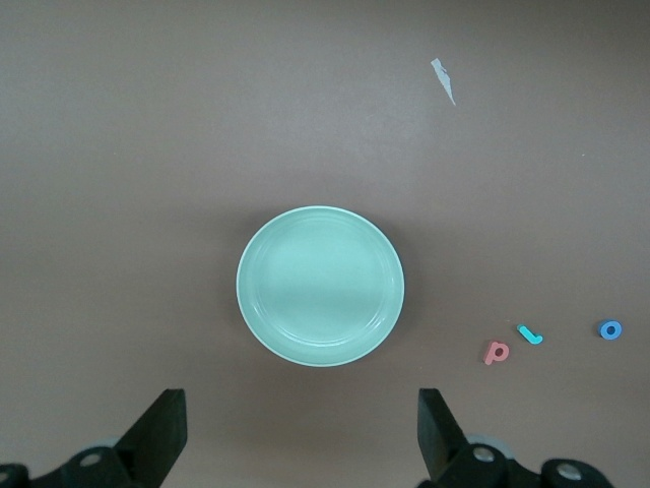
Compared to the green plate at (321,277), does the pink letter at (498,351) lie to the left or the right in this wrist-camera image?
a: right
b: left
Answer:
a
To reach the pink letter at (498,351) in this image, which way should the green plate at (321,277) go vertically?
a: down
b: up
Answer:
a
